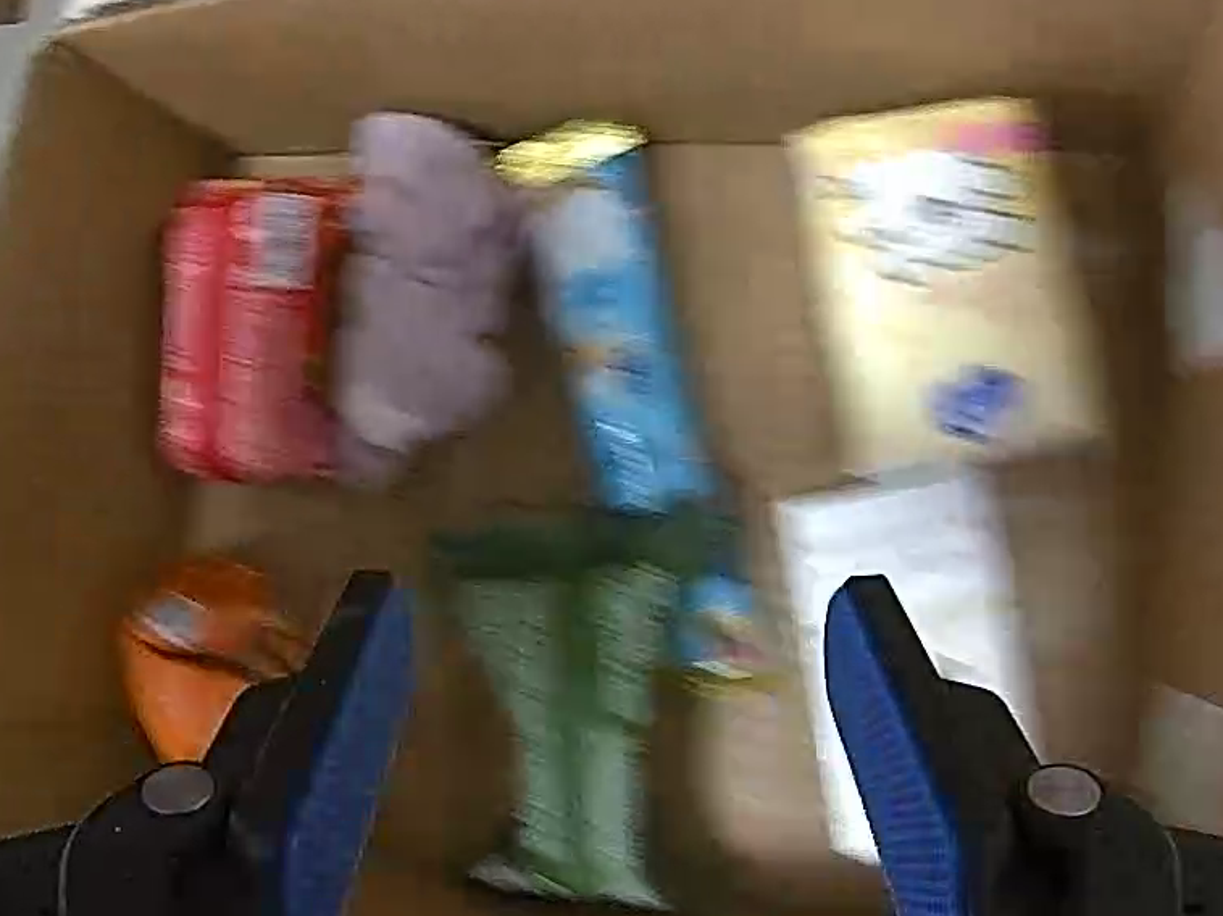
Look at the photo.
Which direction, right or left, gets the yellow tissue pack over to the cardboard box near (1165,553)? Right
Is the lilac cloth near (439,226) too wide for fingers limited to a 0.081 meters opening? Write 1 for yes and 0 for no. 0
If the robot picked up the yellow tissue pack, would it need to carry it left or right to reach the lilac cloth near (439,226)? Left
